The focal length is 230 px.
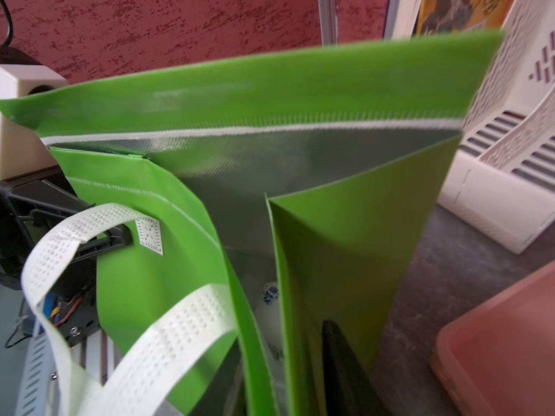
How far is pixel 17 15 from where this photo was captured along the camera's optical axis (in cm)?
42.0

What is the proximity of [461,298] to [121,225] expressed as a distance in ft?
1.13

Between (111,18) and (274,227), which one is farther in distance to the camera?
(111,18)

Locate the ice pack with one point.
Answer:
(270, 294)

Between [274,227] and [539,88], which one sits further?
[539,88]

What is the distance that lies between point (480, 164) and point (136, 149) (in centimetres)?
32.9

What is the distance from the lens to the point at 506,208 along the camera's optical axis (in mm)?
253

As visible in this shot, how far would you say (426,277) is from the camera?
0.28 meters

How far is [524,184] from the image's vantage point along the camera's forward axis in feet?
0.74

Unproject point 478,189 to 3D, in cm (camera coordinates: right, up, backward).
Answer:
(24.2, 2.0, -27.1)

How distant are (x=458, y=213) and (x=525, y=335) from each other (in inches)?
5.60

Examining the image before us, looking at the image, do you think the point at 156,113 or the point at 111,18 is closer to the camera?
the point at 156,113

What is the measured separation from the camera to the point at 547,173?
31.4cm

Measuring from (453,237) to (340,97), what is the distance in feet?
1.08

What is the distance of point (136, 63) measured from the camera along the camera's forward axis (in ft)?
1.75

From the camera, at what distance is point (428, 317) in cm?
25.8

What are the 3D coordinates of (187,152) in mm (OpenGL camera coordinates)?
(-41, 24, -107)

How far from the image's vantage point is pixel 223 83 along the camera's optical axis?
7.3 cm
